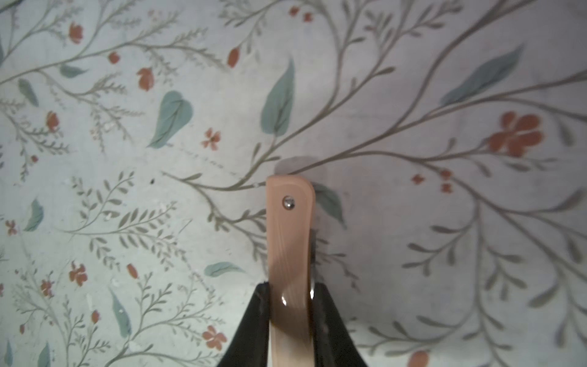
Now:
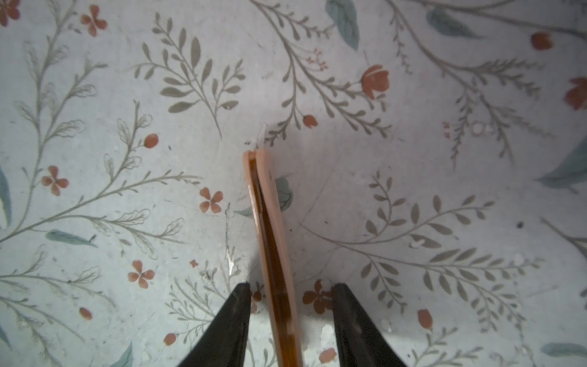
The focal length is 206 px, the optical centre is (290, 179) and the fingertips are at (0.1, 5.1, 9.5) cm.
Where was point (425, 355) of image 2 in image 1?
[143, 299]
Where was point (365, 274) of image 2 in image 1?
[91, 248]
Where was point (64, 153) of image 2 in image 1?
out of view
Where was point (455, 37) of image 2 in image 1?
[76, 76]
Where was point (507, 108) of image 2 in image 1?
[115, 107]
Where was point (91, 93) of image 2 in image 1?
out of view
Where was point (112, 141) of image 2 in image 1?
out of view
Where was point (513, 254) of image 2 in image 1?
[159, 204]
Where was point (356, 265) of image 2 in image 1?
[85, 243]
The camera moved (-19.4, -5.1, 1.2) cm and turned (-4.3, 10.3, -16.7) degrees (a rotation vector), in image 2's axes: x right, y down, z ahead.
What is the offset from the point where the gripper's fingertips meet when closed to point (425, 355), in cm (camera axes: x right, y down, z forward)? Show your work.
In image 1: (143, 299)
Lens distortion: small
Without the rotation = (143, 299) rotated by (4.3, -10.3, 16.7) degrees = (53, 240)
Parallax in x = 53 - 425 = -372 px
Pixels from centre = 53 - 290 = -237 px
Depth = (focal length * move right - pixels from centre * move ahead) / parallax = (206 * (-19.4) - (-237) * 1.2) / (-372) = (-3996.4 - (-284.4)) / (-372) = -3712 / (-372) = 10.0 cm
Right of the camera: about 6.6 cm
Down from the camera: about 8.0 cm
Offset = (right, down, depth) - fingertips = (6.6, 8.0, 10.0) - (0.1, 5.1, 9.5) = (6.5, 2.9, 0.5) cm
Is that point where the fingertips would close? no
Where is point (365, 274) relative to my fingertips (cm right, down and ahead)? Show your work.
In image 1: (91, 248)
Lens distortion: small
Without the rotation = (91, 248) rotated by (4.3, -10.3, 16.7) degrees = (-6, 167)
Parallax in x = -6 - 365 = -371 px
Pixels from centre = -6 - 290 = -296 px
Depth = (focal length * move right - pixels from centre * move ahead) / parallax = (206 * (-19.4) - (-296) * 1.2) / (-371) = (-3996.4 - (-355.2)) / (-371) = -3641.2 / (-371) = 9.8 cm
Right of the camera: about 3.6 cm
Down from the camera: about 4.2 cm
Offset = (right, down, depth) - fingertips = (3.6, 4.2, 9.8) - (0.1, 5.1, 9.5) = (3.5, -0.9, 0.3) cm
Is that point where the fingertips would close? maybe
